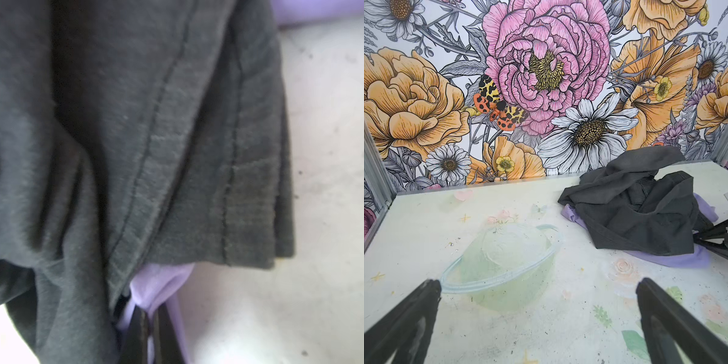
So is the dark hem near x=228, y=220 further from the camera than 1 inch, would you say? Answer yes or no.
yes
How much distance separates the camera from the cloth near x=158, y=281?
approximately 3.3 inches
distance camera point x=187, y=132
approximately 2.6 inches
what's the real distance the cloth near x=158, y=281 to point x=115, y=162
approximately 2.0 inches
